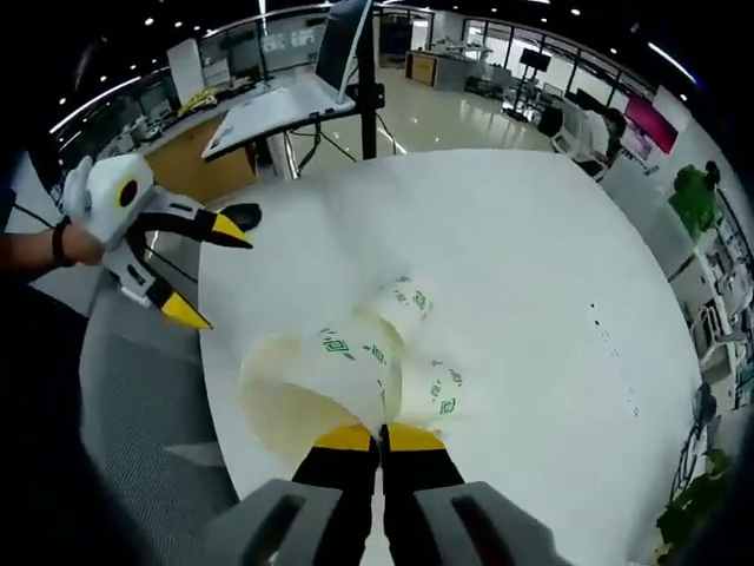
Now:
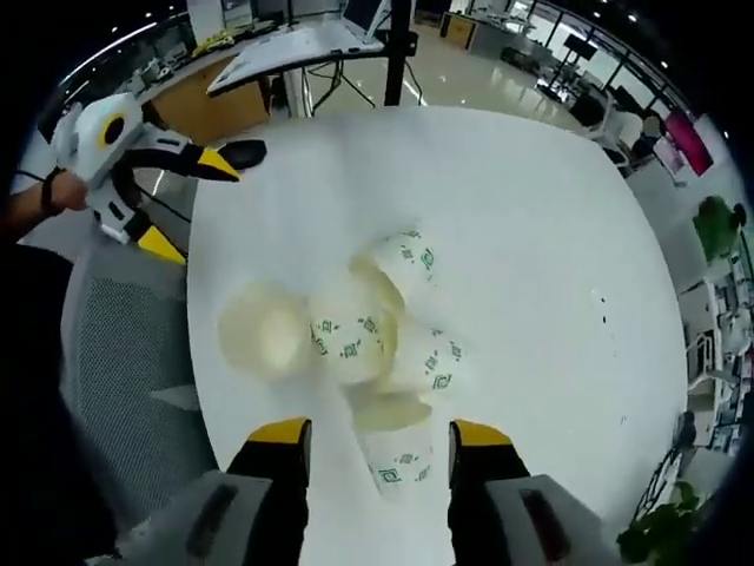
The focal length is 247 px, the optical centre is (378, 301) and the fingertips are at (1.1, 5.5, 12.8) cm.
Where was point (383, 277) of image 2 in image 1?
[382, 321]
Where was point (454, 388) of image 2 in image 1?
[460, 410]
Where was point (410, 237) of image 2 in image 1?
[401, 282]
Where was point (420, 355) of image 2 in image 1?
[424, 386]
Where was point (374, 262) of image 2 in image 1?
[373, 309]
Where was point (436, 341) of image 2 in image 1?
[437, 371]
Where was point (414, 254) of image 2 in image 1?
[407, 296]
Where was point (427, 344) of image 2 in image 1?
[429, 375]
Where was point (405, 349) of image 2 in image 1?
[410, 382]
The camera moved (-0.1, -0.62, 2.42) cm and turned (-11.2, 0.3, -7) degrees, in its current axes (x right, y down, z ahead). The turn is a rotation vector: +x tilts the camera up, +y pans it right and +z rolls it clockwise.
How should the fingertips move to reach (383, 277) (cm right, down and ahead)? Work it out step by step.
In image 1: (382, 321)
Lens distortion: small
Without the rotation = (382, 321) rotated by (11.2, -0.3, 7) degrees = (381, 273)
Disparity in y = 273 - 277 = -4 px, too small to triangulate
Depth ~ 20.9 cm
Right of the camera = (x - centre x) * depth / focal length = (383 - 378) * 20.9 / 247 = 0.4 cm
Down from the camera = (y - centre y) * depth / focal length = (277 - 301) * 20.9 / 247 = -2.0 cm
Offset = (right, down, depth) - fingertips = (0.4, -2.0, 20.9) - (1.1, 5.5, 12.8) = (-0.7, -7.5, 8.1) cm
Would closing now pinch that exact spot? no
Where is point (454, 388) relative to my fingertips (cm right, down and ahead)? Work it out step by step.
In image 1: (460, 410)
Lens distortion: too large to triangulate
Depth ~ 19.9 cm
Right of the camera ~ 6.6 cm
Down from the camera ~ 7.6 cm
Offset = (right, down, depth) - fingertips = (6.6, 7.6, 19.9) - (1.1, 5.5, 12.8) = (5.5, 2.1, 7.1) cm
Would closing now pinch that exact spot? no
